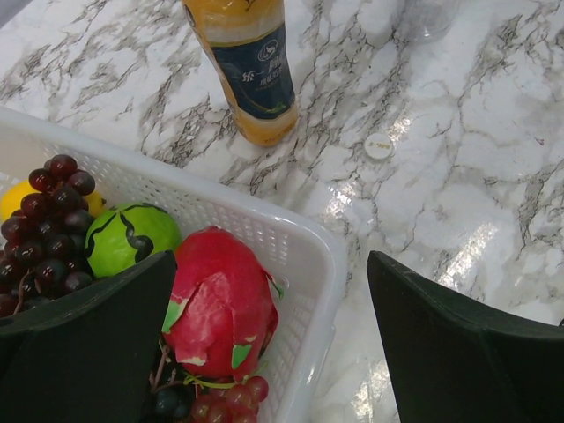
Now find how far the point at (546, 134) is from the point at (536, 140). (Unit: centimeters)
1.3 centimeters
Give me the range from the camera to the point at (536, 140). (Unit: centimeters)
35.0 centimeters
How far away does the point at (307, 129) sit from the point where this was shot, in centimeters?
37.3 centimeters
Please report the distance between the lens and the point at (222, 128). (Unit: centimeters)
38.2 centimeters
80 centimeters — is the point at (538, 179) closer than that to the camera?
Yes
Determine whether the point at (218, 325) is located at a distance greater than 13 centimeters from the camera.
Yes
